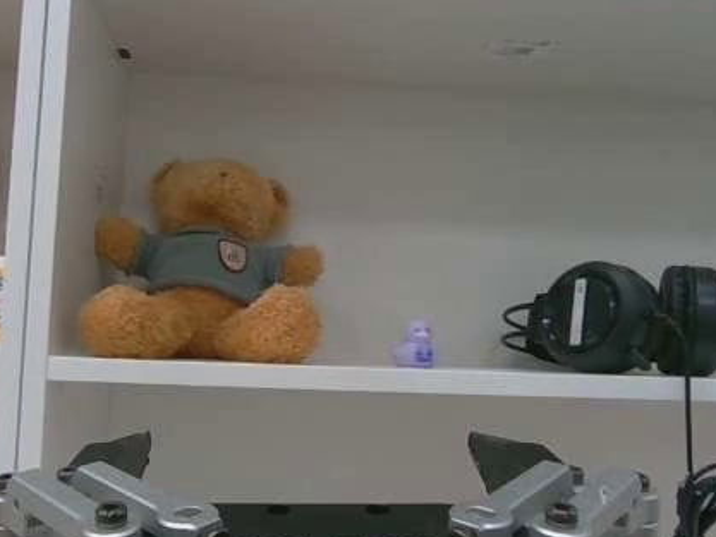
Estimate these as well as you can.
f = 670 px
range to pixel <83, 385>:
59.8cm
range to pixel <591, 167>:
82.9cm
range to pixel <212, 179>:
64.3cm
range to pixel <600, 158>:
83.2cm
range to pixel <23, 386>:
48.2cm
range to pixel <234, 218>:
65.5cm
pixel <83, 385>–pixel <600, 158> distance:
63.2cm
